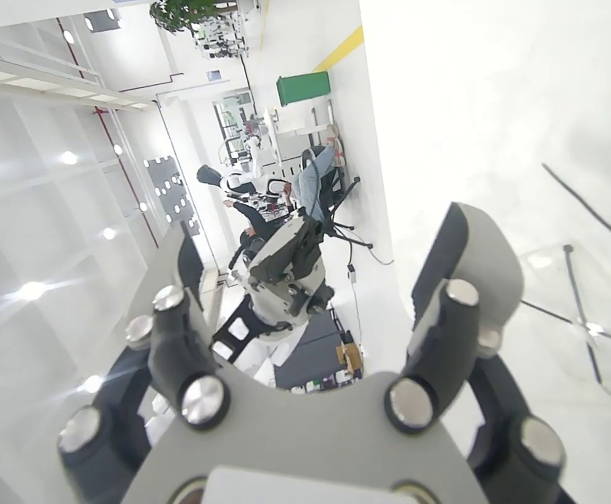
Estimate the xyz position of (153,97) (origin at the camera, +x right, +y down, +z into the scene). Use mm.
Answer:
(-3570, -3633, 5886)

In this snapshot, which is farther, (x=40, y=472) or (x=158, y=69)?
(x=158, y=69)

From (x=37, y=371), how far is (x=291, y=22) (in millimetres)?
5441

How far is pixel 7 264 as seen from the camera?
3679 mm

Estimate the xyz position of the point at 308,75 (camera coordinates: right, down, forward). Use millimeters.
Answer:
(24, -1574, 2187)

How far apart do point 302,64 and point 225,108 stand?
13.022 feet

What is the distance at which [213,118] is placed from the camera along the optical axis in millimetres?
6139

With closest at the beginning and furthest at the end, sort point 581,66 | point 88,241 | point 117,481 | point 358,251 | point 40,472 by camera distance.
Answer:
point 117,481
point 581,66
point 358,251
point 40,472
point 88,241

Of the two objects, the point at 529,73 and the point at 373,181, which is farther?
the point at 373,181

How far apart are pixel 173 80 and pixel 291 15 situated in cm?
438.9

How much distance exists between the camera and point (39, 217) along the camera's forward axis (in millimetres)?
4116

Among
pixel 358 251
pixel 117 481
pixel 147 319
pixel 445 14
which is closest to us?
pixel 117 481

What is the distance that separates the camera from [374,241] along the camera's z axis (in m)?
2.47

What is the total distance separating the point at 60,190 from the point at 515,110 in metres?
6.06

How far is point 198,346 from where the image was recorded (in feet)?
0.25

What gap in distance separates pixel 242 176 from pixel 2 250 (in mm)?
3528

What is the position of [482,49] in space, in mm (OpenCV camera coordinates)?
(144, -165, 195)

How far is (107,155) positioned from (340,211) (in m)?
5.45

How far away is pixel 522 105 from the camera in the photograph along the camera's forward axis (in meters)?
0.18

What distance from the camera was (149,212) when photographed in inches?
253.91

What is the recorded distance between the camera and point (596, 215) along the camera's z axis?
166 millimetres

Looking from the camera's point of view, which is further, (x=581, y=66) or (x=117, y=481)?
(x=581, y=66)

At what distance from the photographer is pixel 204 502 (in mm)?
54
